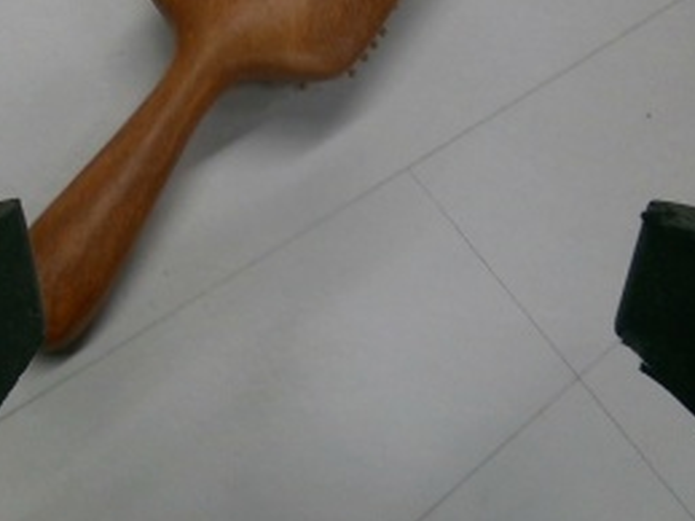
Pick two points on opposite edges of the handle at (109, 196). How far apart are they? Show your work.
True span ≈ 2.2 cm
Opposite edges: (78, 178), (145, 216)
Apparent span = √((145 - 78)² + (216 - 178)²) = 77 px
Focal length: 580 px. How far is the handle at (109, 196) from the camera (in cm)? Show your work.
Distance from the camera = focal length × true span / apparent span = 580 × 2.2 / 77 = 16.6 cm
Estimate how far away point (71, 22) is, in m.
0.211
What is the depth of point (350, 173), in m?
0.207
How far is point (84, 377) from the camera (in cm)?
17.1
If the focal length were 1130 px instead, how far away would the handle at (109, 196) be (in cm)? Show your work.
Distance from the camera = focal length × true span / apparent span = 1130 × 2.2 / 77 = 32.3 cm
